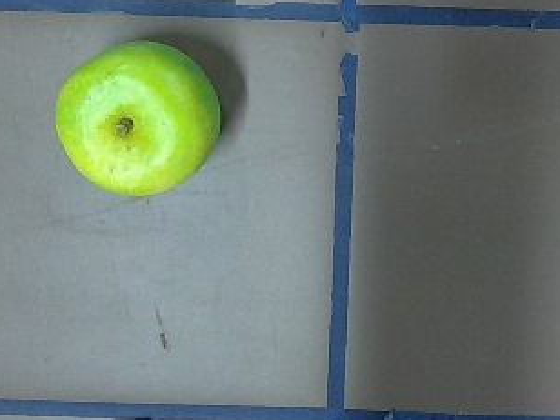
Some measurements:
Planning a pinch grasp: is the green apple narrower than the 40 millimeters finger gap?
No.

